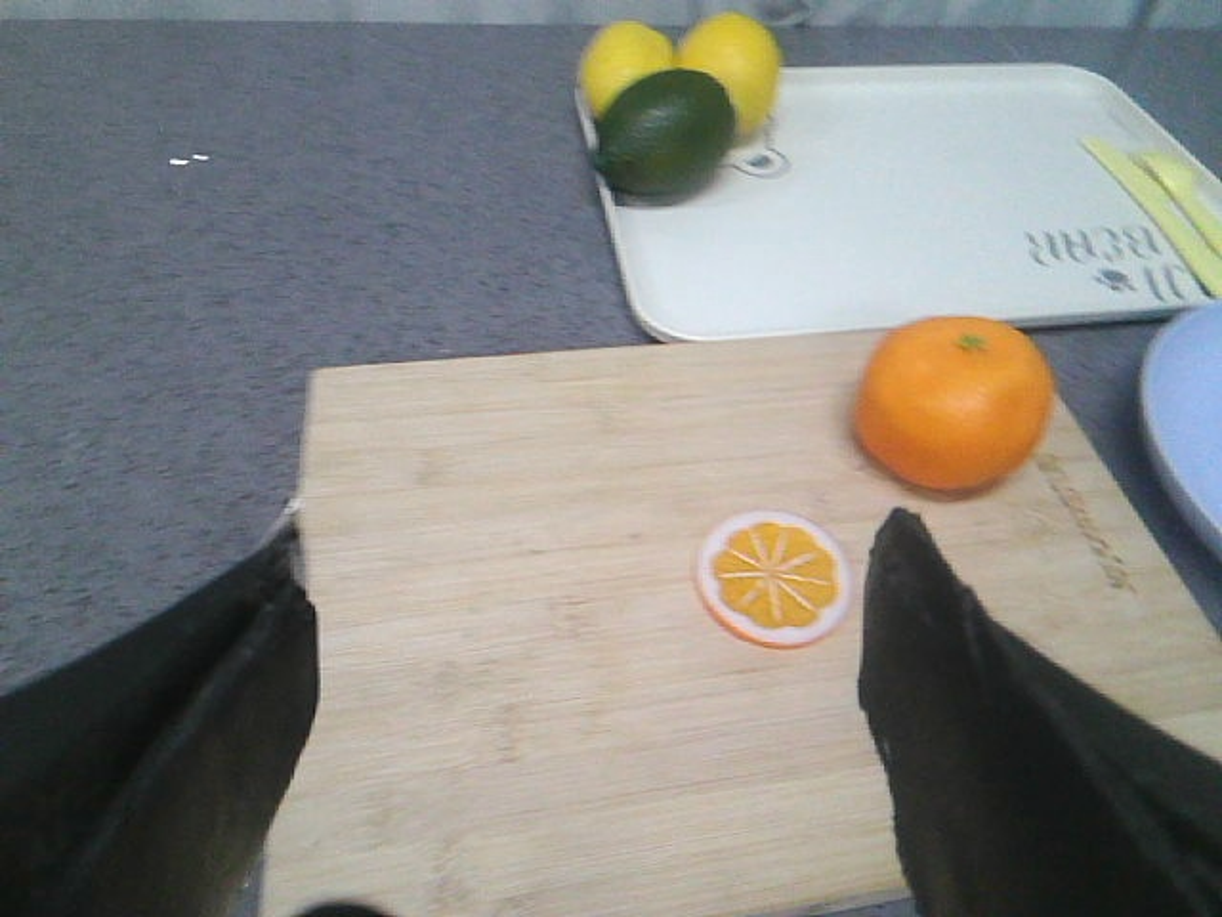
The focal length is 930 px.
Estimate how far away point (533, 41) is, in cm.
65.9
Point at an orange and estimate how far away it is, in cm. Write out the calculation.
Position in the image: (957, 390)
Edges: (933, 488), (975, 318)
Size in pixels = sqrt((975 - 933)^2 + (488 - 318)^2) = 175 px
Actual size ≈ 6.9 cm
Distance = focal length * actual size / size in pixels = 930 * 6.9 / 175 = 36.7 cm
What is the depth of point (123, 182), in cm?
50.7
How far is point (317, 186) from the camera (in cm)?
51.8
